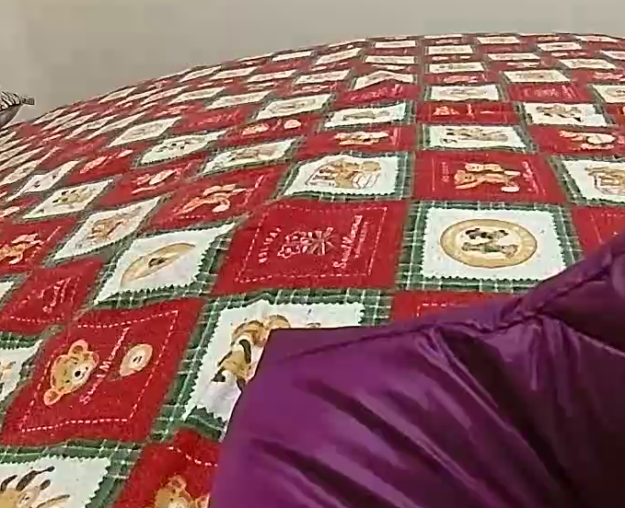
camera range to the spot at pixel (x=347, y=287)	27.9 cm.
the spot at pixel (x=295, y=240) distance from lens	32.9 cm.
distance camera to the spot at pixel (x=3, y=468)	22.2 cm.
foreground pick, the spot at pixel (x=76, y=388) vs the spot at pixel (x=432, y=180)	The spot at pixel (x=76, y=388).
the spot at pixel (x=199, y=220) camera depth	39.2 cm.
